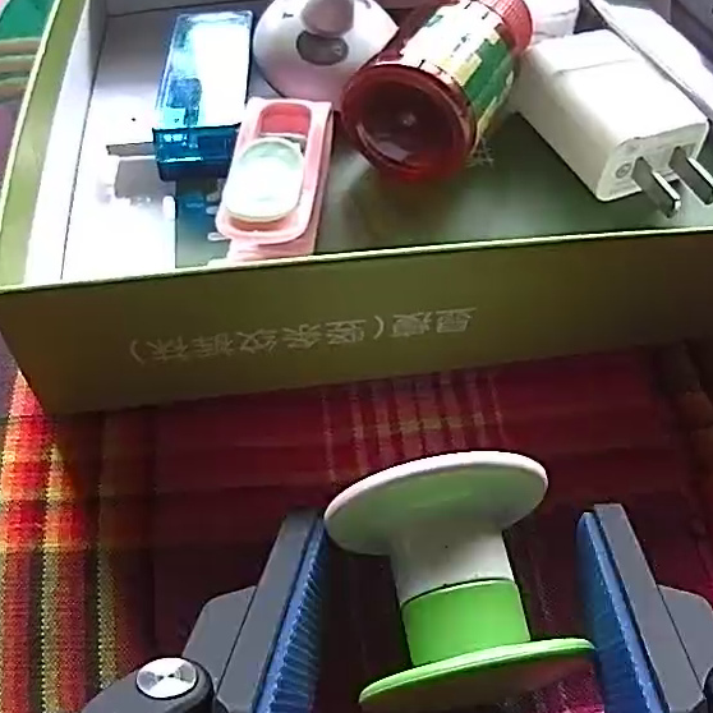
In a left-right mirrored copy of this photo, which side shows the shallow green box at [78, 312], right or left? right
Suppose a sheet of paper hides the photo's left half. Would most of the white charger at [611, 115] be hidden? no
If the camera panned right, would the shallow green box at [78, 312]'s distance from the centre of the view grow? yes
